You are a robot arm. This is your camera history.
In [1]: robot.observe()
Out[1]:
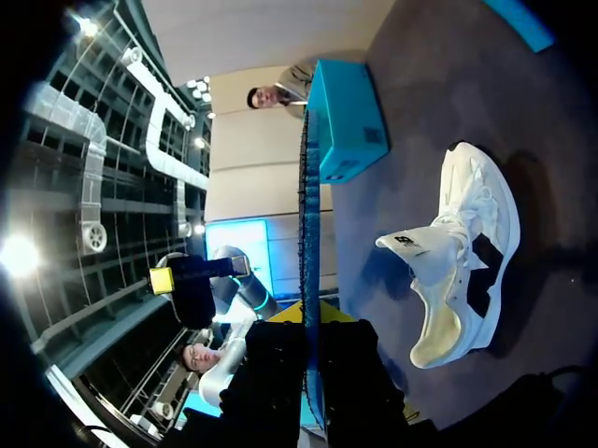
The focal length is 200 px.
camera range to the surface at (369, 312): 0.63 m.
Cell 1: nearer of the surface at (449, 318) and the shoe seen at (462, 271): The shoe seen at (462, 271).
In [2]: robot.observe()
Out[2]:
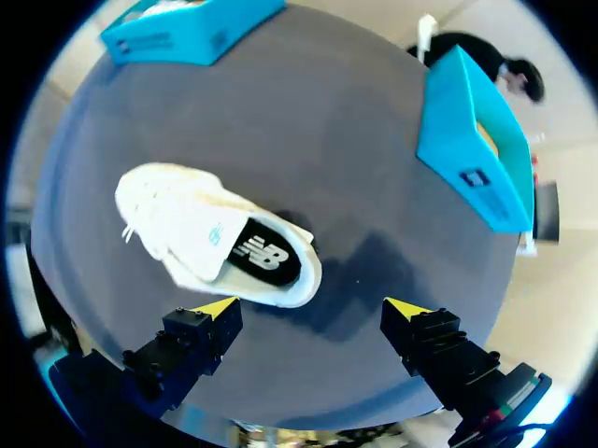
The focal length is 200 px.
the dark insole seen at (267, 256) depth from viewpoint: 0.22 m.
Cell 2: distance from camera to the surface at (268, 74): 0.25 m.
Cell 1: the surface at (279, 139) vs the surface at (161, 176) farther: The surface at (161, 176).
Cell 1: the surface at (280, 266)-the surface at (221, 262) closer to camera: The surface at (221, 262).
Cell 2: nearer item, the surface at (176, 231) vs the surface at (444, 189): The surface at (176, 231).
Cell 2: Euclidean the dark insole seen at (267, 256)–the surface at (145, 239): 0.14 m.
